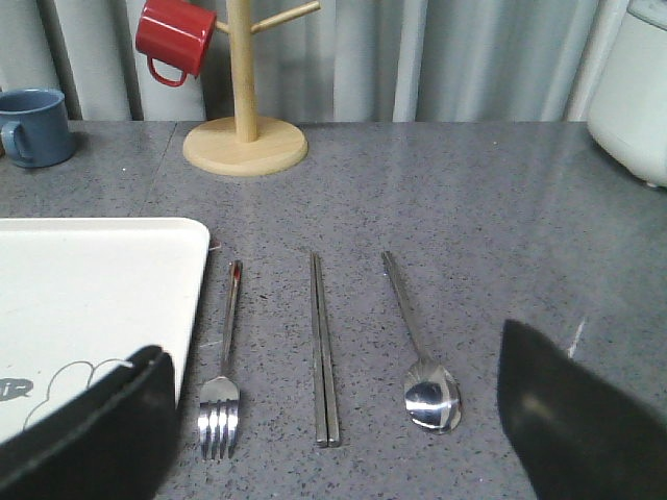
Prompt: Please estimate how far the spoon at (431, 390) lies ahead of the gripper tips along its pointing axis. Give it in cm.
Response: Estimated 18.7 cm.

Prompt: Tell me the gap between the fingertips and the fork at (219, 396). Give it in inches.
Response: Something like 9.1 in.

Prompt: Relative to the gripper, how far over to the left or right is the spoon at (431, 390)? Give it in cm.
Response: It's 6.3 cm to the right.

